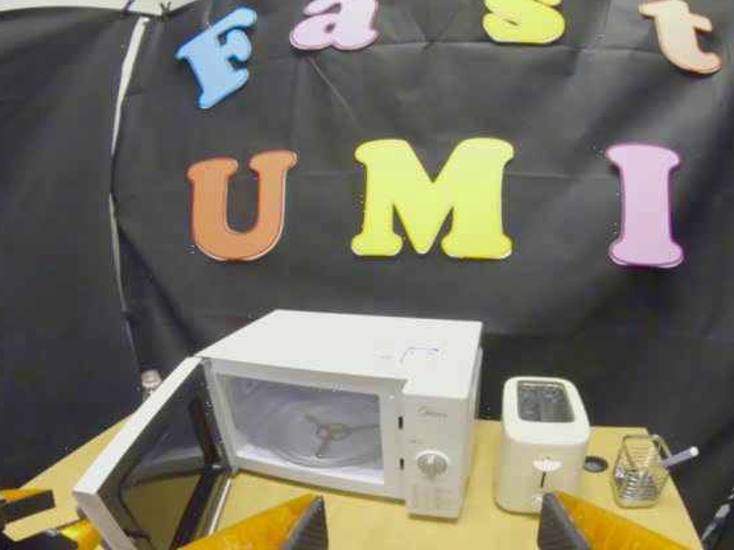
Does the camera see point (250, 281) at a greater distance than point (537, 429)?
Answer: Yes.
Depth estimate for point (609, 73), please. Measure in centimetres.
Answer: 77 centimeters.
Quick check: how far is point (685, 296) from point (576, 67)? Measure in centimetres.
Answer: 65 centimeters.
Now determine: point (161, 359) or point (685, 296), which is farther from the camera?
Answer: Point (161, 359).
